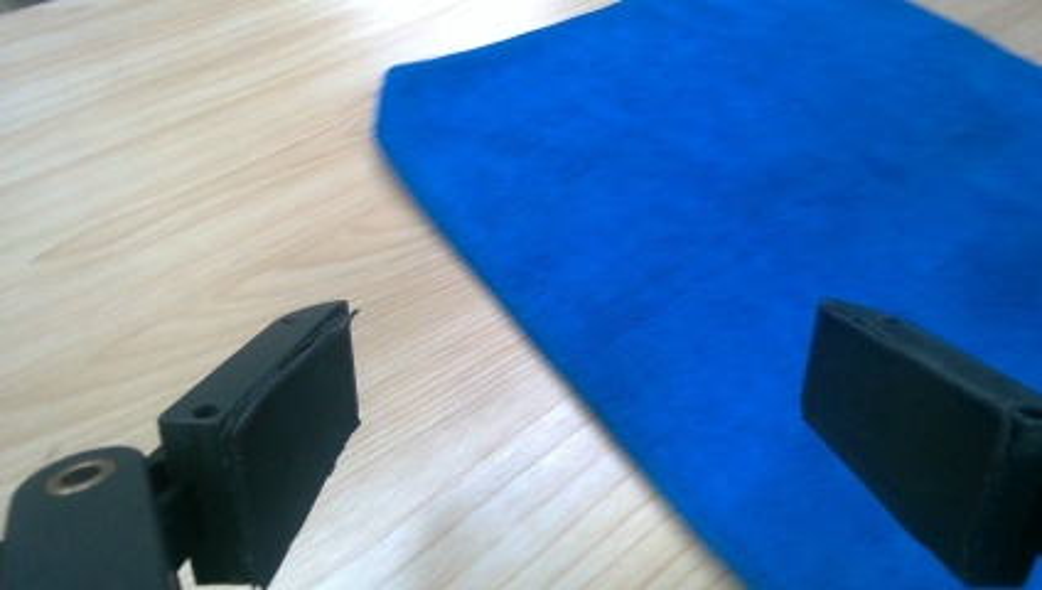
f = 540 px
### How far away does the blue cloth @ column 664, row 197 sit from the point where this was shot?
About 21.7 cm.

